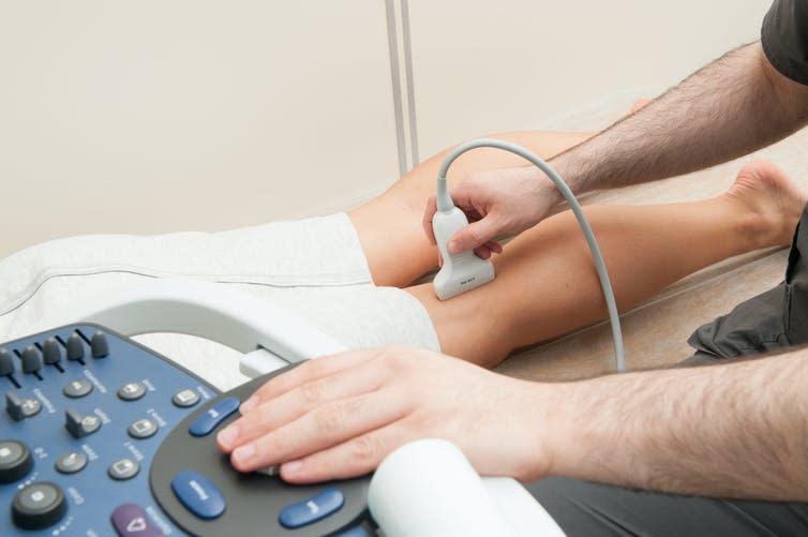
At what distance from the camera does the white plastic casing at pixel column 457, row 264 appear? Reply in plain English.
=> I'd say 1.36 m.
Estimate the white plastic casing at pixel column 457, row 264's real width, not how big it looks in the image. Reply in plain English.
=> I'd say 0.06 m.
